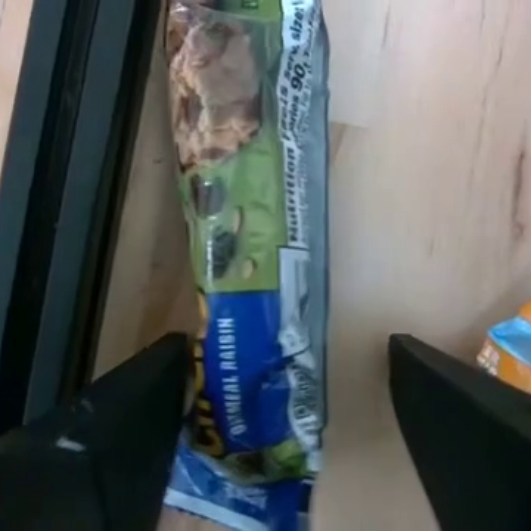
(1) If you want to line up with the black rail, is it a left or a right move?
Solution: left
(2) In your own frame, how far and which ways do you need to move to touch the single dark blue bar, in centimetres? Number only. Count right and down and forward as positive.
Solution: (-0.9, -3.1, -1.9)
